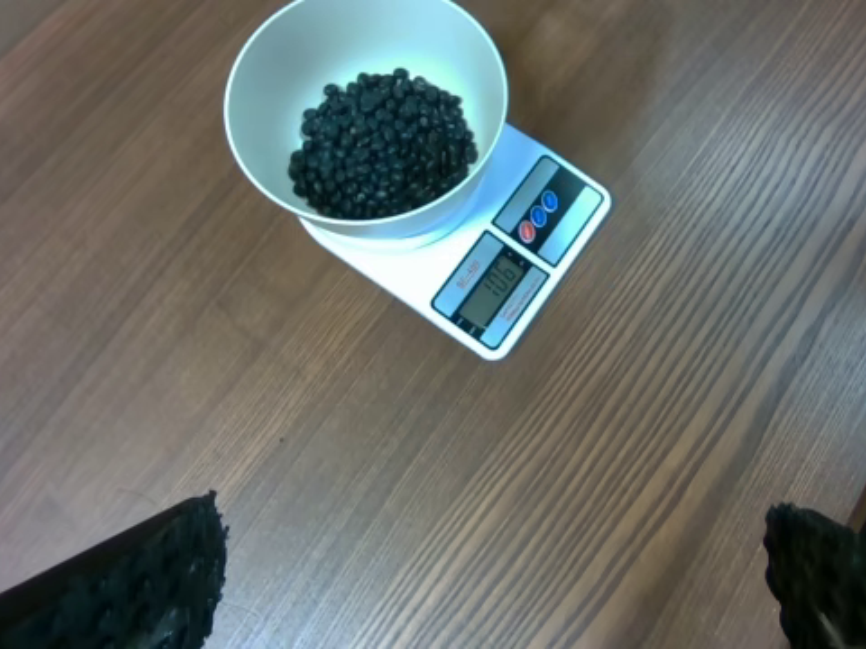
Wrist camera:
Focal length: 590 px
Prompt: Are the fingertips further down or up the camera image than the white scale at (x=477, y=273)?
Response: Down.

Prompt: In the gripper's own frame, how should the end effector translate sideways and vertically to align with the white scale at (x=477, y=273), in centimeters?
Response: left: 2.2, down: 7.2

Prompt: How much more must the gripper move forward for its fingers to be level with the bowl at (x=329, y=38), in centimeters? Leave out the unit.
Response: 35.9

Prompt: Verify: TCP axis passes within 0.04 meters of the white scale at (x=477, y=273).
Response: No.

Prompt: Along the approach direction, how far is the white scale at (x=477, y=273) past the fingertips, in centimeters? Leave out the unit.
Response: 30.7

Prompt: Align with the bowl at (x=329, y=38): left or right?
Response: left

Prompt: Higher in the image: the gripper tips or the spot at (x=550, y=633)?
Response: The gripper tips.

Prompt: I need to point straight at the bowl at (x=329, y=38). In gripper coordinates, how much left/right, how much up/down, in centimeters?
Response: left: 11.9, up: 7.4

